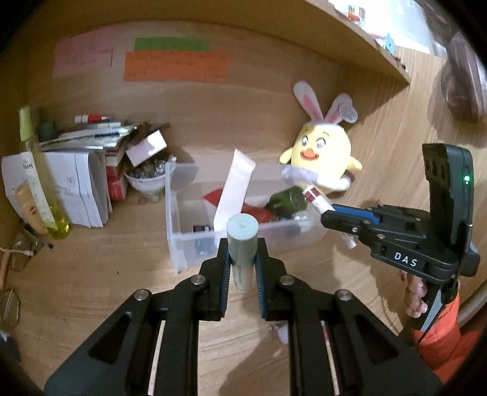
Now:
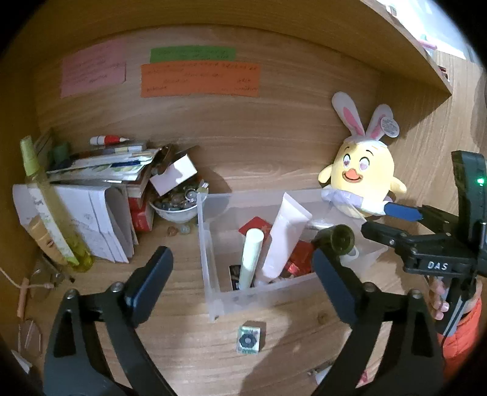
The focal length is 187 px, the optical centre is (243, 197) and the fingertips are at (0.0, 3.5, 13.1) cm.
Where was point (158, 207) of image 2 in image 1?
[131, 176]
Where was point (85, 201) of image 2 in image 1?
[70, 164]
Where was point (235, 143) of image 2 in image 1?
[202, 123]
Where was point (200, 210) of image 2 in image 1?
[168, 176]
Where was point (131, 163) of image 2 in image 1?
[111, 134]
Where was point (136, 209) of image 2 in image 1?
[112, 178]
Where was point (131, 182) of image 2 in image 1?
[111, 149]
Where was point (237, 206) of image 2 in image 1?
[202, 181]
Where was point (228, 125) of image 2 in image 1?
[197, 107]
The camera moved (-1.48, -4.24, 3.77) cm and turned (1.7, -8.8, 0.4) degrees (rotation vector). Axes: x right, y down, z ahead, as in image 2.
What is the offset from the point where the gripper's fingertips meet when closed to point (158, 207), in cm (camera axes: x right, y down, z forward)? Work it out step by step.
In image 1: (131, 176)
Lens distortion: too large to triangulate
Estimated depth ≈ 28.0 cm
Right of the camera ≈ -13.7 cm
Down from the camera ≈ 1.6 cm
Offset = (right, down, depth) - fingertips = (-13.7, 1.6, 28.0) - (0.0, 3.5, 13.1) = (-13.7, -1.9, 14.9) cm
Would the fingertips close on that exact spot? no
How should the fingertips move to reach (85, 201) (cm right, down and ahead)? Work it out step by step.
In image 1: (70, 164)
Lens distortion: too large to triangulate
Estimated depth ≈ 16.8 cm
Right of the camera ≈ -19.3 cm
Down from the camera ≈ 0.5 cm
Offset = (right, down, depth) - fingertips = (-19.3, 0.5, 16.8) - (0.0, 3.5, 13.1) = (-19.3, -3.0, 3.7) cm
Would the fingertips close on that exact spot? no
